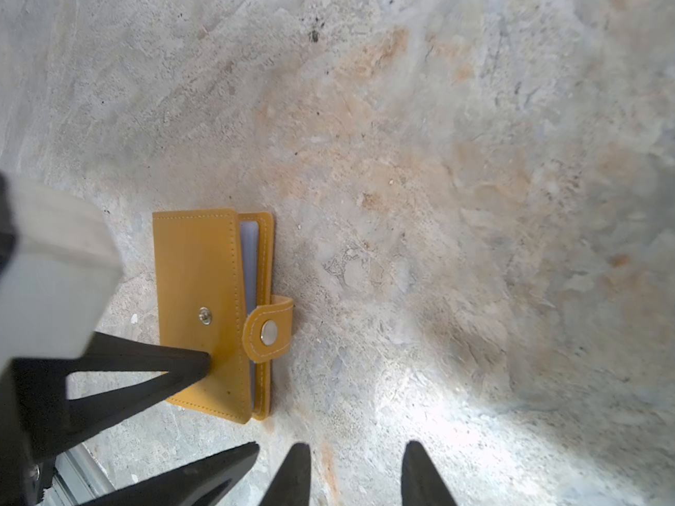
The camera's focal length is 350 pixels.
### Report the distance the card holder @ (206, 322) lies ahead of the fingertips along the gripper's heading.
About 9.1 centimetres.

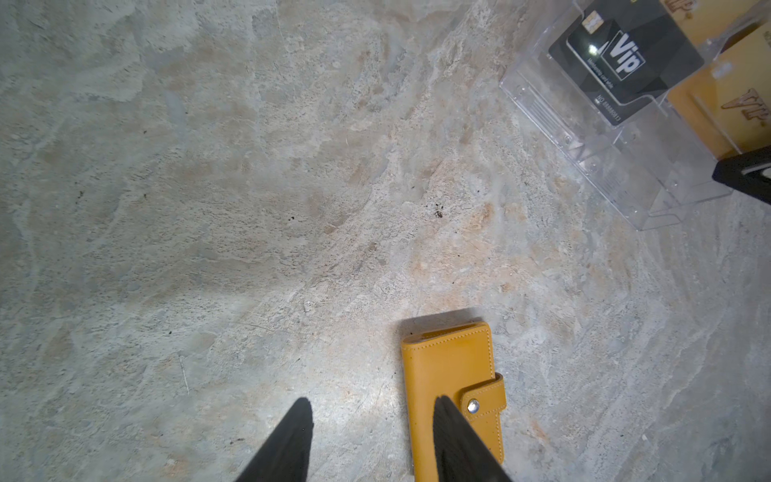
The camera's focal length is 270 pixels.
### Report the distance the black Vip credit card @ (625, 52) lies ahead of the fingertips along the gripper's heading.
About 18.6 centimetres.

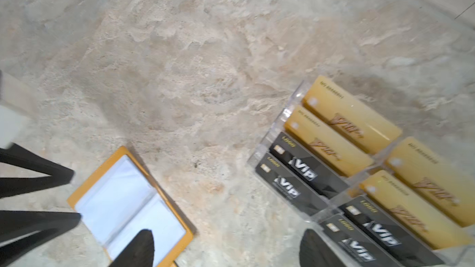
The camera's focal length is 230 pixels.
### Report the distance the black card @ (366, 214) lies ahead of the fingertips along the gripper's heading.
About 10.5 centimetres.

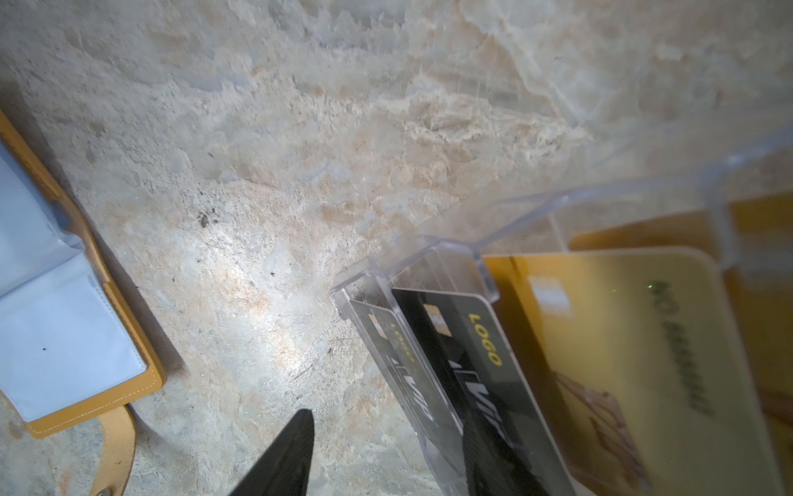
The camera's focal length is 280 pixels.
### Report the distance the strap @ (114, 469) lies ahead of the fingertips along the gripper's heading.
About 3.0 centimetres.

